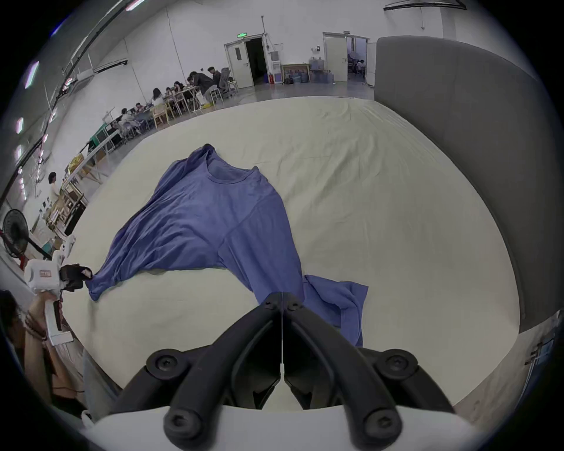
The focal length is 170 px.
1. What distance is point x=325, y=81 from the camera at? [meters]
4.185m
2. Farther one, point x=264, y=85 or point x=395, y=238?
Point x=264, y=85
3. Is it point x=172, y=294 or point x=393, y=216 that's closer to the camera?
Point x=172, y=294
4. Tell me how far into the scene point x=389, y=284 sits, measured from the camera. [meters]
0.217m
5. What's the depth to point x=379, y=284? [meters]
0.220m
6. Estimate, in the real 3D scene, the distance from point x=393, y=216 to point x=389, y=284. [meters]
0.142m
